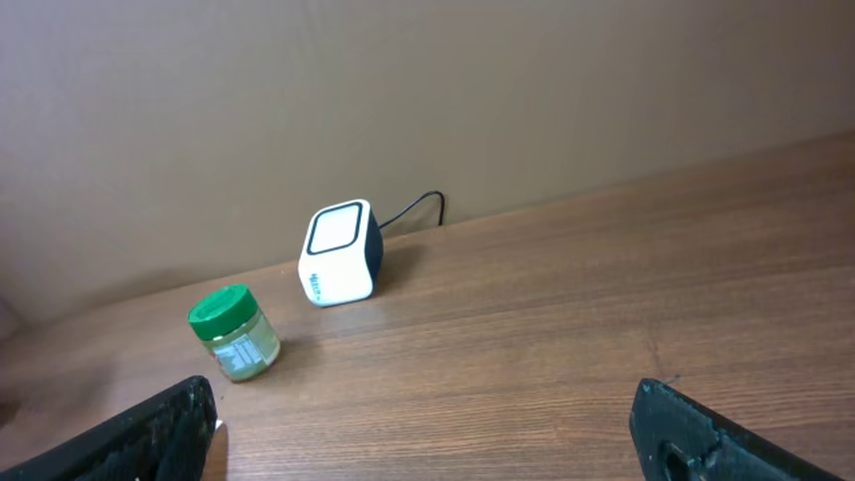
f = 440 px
the green-lidded jar forward separation from the fingertips along the gripper's axis = 281mm.
the white barcode scanner forward offset from the gripper tips along the gripper's axis = 400mm.
the green-lidded jar left/right from fingers = 193mm to the left.
lateral gap from the jaws to the white barcode scanner = 100mm to the left.
